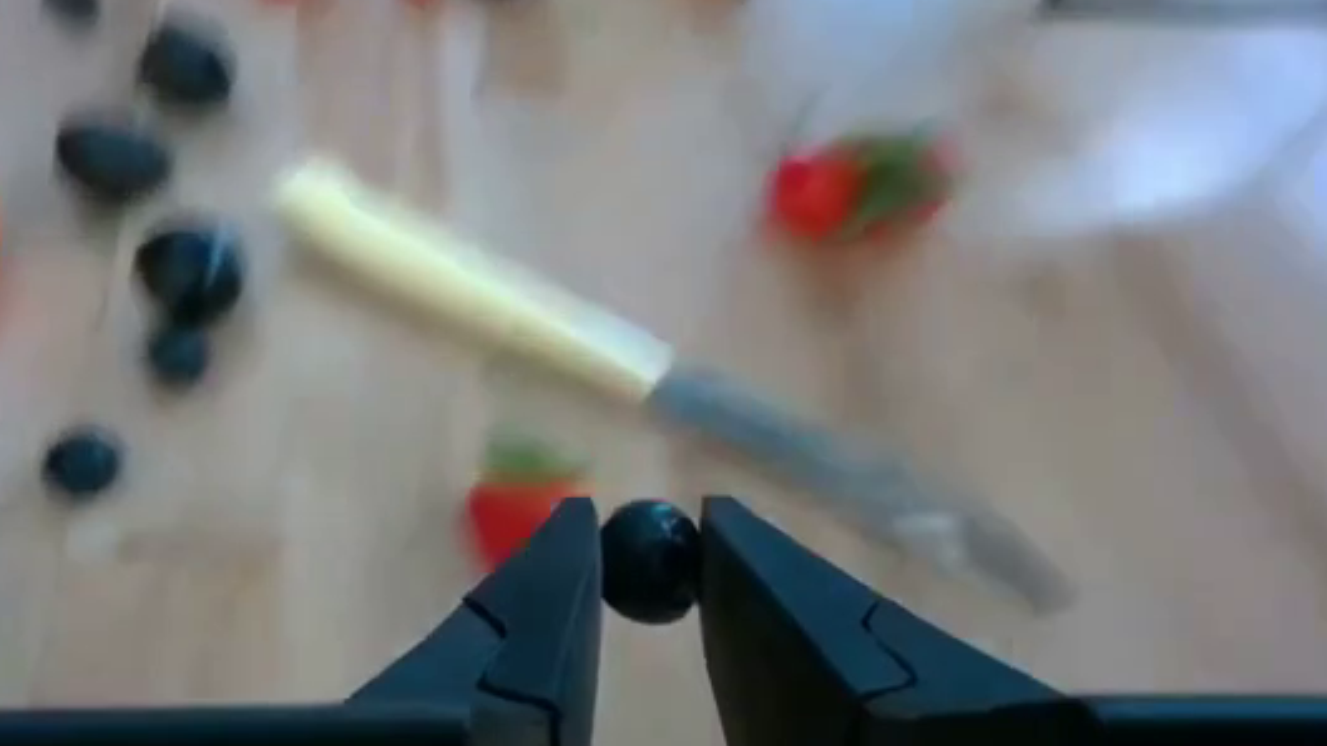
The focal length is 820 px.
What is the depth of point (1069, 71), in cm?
30.5
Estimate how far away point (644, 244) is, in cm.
23.1
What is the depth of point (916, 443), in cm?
20.8
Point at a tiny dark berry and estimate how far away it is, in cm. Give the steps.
Pixel: (654, 558)
Edges: (650, 501), (650, 624)
Size in the image = 624 − 501 = 123 px
Actual size ≈ 1.5 cm
Distance from the camera = focal length × actual size ÷ size in the image = 820 × 1.5 ÷ 123 = 10.0 cm
